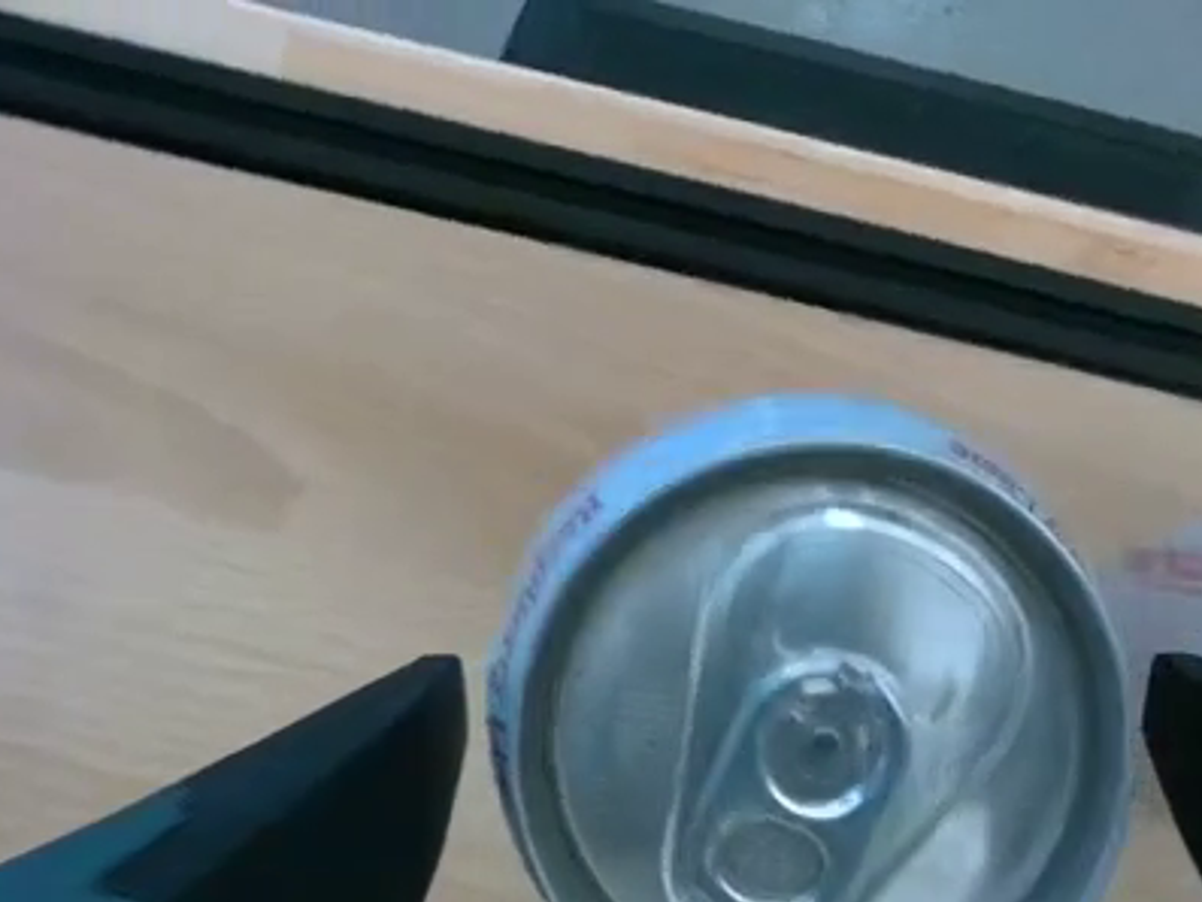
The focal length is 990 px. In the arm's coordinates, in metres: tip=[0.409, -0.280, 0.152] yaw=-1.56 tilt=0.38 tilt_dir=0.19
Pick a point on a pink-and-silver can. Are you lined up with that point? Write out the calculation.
Pink-and-silver can: pixel (818, 743)
Spot straight below the gripper: (837, 715)
Error right in the picture ≈ -0.002 m
Error up in the picture ≈ 0.000 m
Picture right, in the arm's axes = (cos(yaw), sin(yaw)) = (cos(-1.56), sin(-1.56)) = (0.011, -1.000)
Picture up, in the arm's axes = (-sin(yaw), cos(yaw)) = (1.000, 0.011)
Move = error right × picture right + error up × picture up = -0.002 × (0.011, -1.000) + 0.000 × (1.000, 0.011) = (0.000, 0.002) m
Target = tip + move = (0.409, -0.280) + (0.000, 0.002) = (0.409, -0.278) m
Distance to move = √(0.000² + 0.002²) = 0.002 m
Lined up (within 0.02 m)? 0.002 < 0.02, so yes
